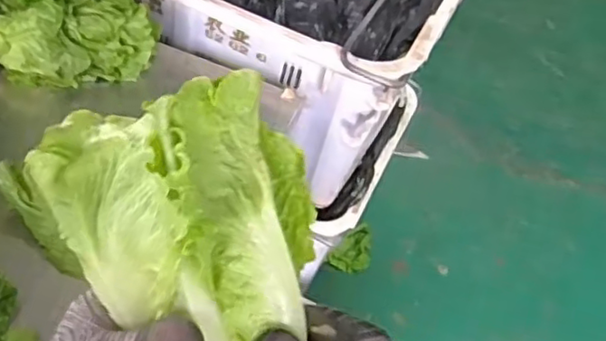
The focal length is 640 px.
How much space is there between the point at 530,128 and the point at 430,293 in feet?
3.075

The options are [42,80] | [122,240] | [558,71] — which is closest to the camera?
[122,240]

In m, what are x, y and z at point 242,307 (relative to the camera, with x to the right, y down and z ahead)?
(-0.028, 0.062, 0.293)

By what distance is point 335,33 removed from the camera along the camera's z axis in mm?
951

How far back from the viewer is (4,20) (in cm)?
76.4

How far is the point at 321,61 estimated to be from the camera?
874mm

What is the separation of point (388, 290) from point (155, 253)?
1.524m

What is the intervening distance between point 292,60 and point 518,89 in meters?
1.741

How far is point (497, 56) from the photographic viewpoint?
2.505m

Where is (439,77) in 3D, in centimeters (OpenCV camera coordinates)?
(45.3, -32.6, 228.3)

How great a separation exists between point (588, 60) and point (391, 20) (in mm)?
1720

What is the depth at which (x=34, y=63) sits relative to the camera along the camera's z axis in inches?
30.57

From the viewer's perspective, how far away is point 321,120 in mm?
957

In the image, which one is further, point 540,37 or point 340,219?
point 540,37

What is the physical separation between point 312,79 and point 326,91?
1.12 inches

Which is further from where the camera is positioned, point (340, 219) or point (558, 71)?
point (558, 71)

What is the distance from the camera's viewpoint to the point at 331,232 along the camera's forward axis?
3.650ft

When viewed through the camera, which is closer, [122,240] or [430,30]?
[122,240]

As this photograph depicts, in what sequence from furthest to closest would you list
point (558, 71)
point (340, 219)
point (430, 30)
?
point (558, 71) > point (340, 219) > point (430, 30)

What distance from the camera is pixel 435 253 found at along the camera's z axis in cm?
177.9

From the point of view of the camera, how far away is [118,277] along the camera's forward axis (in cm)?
30.6

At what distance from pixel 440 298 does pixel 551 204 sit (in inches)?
19.29

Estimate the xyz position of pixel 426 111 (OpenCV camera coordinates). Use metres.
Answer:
(0.393, -0.200, 2.193)
